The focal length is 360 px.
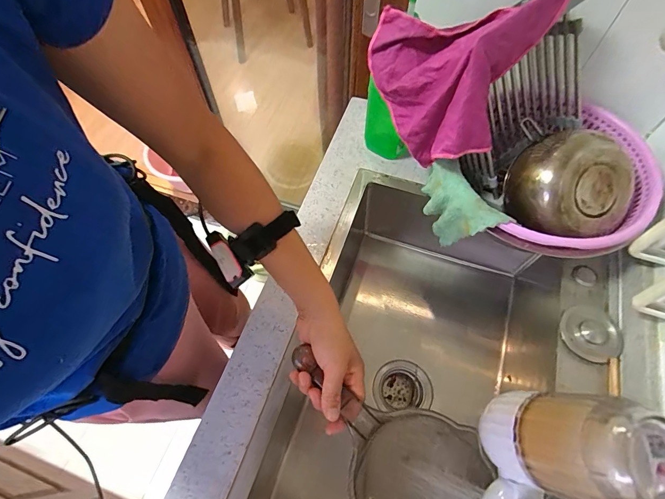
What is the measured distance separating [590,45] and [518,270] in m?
0.401

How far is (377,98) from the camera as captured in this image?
2.021ft

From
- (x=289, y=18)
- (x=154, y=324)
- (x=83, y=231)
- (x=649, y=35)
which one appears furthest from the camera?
(x=289, y=18)

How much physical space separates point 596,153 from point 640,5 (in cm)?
21.4

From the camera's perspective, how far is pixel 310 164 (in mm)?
1497

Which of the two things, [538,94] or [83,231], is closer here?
[83,231]

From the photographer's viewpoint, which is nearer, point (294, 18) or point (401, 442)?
point (401, 442)

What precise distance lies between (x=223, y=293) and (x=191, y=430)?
2.785 ft

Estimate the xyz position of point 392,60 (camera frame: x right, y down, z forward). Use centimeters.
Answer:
(9.0, -28.3, 54.1)

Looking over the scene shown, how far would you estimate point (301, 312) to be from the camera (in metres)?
0.424

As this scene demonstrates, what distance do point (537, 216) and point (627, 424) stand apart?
1.354 feet

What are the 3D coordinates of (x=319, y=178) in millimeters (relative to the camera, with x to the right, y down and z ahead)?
(-26, -137, 685)

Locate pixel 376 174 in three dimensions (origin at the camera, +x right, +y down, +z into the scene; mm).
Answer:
(82, -140, 676)

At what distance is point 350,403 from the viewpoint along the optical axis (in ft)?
1.353

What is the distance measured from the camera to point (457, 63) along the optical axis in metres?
0.468

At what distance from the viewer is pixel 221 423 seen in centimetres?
47.8

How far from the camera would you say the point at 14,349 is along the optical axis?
20.5cm

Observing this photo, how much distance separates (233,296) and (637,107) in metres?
0.823

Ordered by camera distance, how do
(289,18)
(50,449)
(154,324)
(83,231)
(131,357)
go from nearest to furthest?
1. (83,231)
2. (131,357)
3. (154,324)
4. (50,449)
5. (289,18)

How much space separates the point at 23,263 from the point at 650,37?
755 millimetres

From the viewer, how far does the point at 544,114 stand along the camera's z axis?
63.4 cm

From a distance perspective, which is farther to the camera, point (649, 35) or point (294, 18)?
point (294, 18)

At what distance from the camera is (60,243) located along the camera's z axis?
224 millimetres
